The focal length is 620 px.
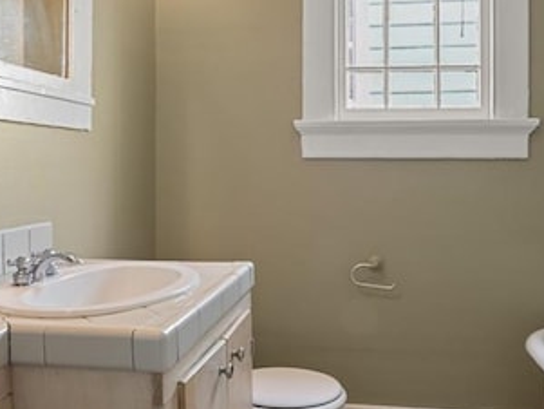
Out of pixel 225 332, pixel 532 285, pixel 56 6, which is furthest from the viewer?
pixel 532 285

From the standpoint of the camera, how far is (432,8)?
2438 millimetres

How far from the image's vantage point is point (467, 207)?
2.41 metres

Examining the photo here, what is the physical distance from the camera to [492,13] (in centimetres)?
236

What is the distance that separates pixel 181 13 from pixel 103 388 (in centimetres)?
189

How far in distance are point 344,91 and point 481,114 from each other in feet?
1.82

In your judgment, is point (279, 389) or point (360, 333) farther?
point (360, 333)

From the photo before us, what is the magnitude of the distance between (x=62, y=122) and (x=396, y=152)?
126 centimetres

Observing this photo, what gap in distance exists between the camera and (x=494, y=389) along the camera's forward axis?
7.98ft

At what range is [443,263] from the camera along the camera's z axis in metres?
2.44

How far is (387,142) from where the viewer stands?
7.98 feet

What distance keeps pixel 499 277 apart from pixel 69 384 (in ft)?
5.99

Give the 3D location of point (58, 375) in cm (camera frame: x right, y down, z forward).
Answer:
(-36, 29, 106)

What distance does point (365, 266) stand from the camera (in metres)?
2.49

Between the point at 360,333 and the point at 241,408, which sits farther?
the point at 360,333

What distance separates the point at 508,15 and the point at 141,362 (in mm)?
1976

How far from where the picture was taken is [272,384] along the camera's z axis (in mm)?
2122

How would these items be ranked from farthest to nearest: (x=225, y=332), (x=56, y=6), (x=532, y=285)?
(x=532, y=285) → (x=56, y=6) → (x=225, y=332)

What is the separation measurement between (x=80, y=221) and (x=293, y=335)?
101 centimetres

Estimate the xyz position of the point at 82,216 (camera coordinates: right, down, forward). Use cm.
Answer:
(-62, 4, 204)

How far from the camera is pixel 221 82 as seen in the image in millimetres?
2566

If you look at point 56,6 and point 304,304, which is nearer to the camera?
point 56,6

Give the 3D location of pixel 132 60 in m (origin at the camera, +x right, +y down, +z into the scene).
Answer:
(-0.54, -0.57, 2.41)
